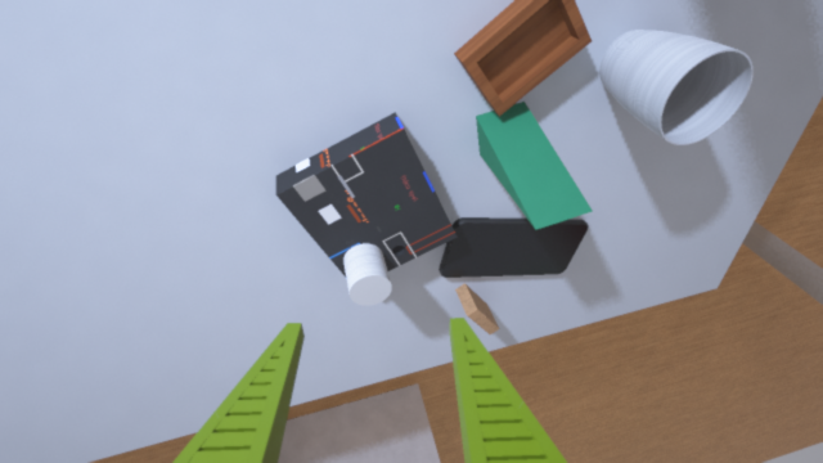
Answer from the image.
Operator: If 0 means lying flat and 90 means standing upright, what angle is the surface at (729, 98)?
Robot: 89 degrees.
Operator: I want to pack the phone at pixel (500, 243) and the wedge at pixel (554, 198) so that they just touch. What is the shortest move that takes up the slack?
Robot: 64 mm.
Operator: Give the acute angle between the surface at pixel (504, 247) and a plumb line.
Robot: 90 degrees.
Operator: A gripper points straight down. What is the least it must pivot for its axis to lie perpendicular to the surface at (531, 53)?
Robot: 0 degrees.
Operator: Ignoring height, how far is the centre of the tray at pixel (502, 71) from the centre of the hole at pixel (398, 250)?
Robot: 183 mm.
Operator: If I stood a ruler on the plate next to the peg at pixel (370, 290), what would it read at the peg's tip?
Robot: 38 mm.
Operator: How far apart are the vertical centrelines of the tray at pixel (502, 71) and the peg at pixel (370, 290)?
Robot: 203 mm.
